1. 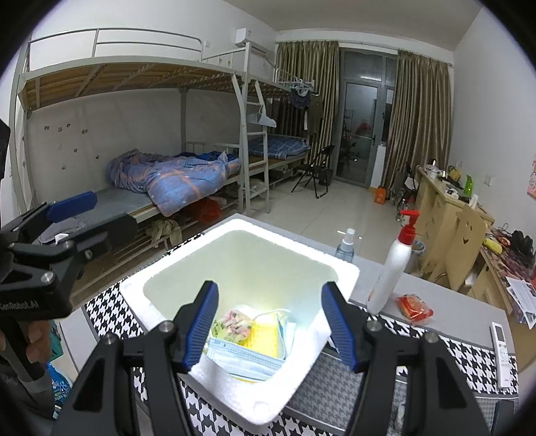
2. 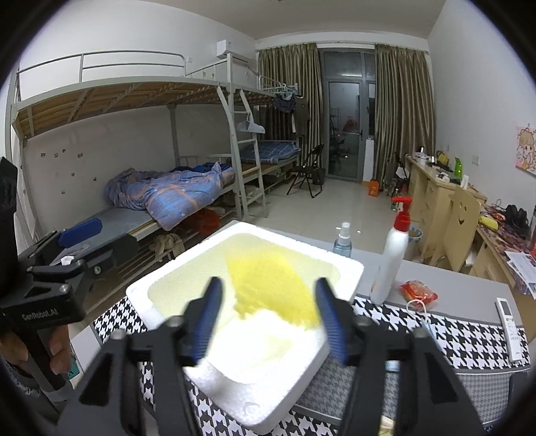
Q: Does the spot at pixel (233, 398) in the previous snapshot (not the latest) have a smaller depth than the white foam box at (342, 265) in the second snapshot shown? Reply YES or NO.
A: YES.
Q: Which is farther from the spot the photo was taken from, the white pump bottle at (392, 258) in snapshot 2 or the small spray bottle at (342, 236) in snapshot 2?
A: The small spray bottle.
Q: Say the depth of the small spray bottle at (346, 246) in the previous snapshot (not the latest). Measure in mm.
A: 358 millimeters.
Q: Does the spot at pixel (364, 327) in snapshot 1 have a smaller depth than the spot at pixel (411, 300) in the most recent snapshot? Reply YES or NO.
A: YES.
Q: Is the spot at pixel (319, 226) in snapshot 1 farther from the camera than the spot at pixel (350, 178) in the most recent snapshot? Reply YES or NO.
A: NO.
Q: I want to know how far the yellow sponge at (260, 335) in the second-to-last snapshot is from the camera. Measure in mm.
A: 252 millimeters.
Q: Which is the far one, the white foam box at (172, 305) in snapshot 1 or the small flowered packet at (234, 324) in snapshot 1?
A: The small flowered packet.
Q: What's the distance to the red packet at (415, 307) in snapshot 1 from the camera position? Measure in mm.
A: 308 millimeters.
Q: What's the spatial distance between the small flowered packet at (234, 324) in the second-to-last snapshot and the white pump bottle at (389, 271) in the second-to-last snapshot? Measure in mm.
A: 250 millimeters.
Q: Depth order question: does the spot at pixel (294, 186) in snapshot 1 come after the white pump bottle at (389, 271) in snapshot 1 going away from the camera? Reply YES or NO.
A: YES.
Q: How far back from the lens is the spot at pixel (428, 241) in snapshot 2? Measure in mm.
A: 1408 millimeters.
